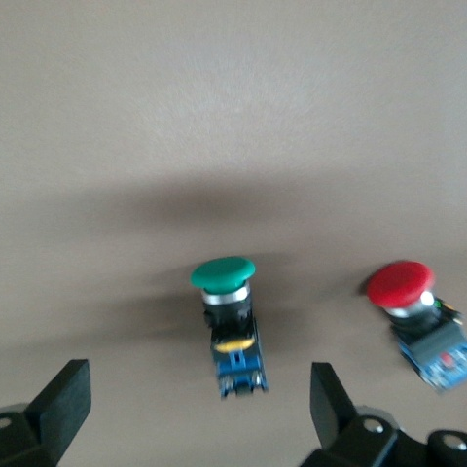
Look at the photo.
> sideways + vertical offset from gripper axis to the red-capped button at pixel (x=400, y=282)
right by 4.5 in; up by 0.9 in
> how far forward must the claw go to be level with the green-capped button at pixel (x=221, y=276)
2.4 in
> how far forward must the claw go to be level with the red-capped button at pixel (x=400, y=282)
2.5 in
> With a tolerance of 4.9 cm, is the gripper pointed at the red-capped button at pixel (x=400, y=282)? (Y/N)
N
